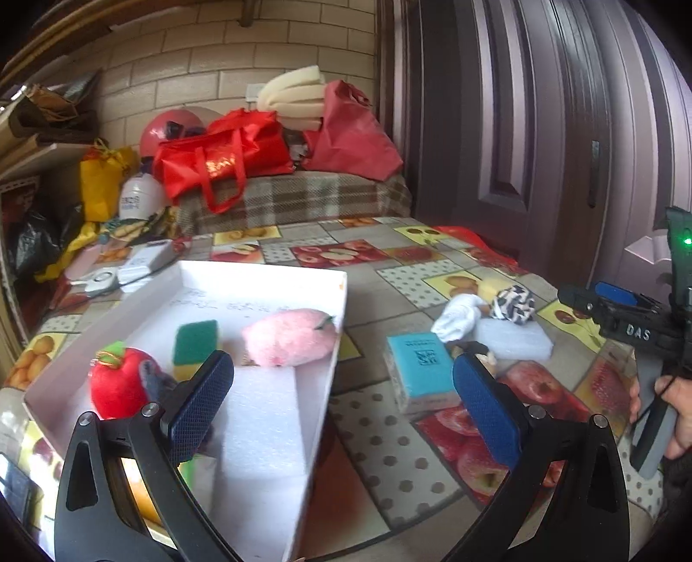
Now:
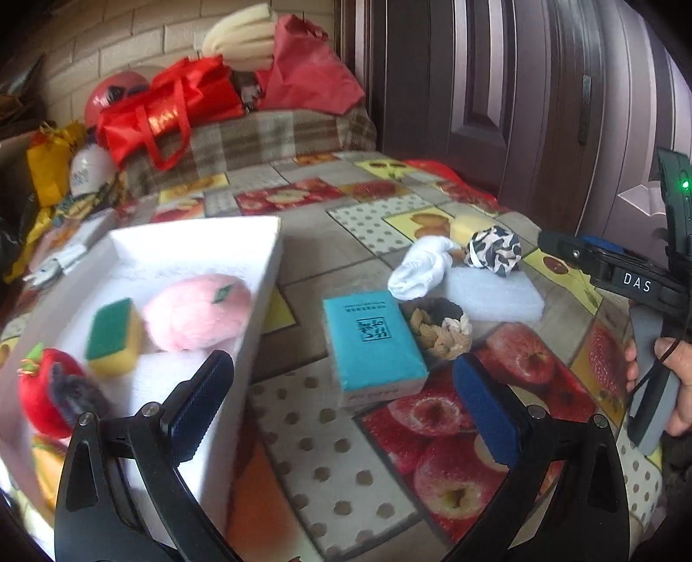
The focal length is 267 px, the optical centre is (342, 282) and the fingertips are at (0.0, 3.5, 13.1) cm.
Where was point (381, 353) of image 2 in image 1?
[434, 373]
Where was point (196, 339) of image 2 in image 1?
[293, 356]
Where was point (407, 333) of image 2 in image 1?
[450, 362]
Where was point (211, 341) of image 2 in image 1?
[303, 360]
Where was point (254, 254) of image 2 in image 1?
[324, 300]
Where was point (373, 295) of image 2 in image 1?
[424, 335]
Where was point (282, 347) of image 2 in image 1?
[352, 372]
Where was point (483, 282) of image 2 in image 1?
[504, 329]
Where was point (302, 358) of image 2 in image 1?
[369, 380]
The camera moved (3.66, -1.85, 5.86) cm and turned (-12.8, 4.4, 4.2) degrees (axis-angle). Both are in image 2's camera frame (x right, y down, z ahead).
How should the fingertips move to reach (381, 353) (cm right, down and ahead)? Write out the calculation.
Match in image 1: (434, 373)
Lens distortion: too large to triangulate
Estimated depth ≈ 14.5 cm
Right of the camera ≈ 2.2 cm
Down from the camera ≈ 4.0 cm
Offset = (right, down, depth) - fingertips = (2.2, 4.0, 14.5) - (0.0, 3.5, 13.1) = (2.2, 0.5, 1.4) cm
Between the fingers? maybe
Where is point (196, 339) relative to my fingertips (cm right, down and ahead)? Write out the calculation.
Match in image 1: (293, 356)
Lens distortion: too large to triangulate
Estimated depth ≈ 13.4 cm
Right of the camera ≈ -8.3 cm
Down from the camera ≈ 3.2 cm
Offset = (right, down, depth) - fingertips = (-8.3, 3.2, 13.4) - (0.0, 3.5, 13.1) = (-8.3, -0.3, 0.3) cm
Between the fingers? no
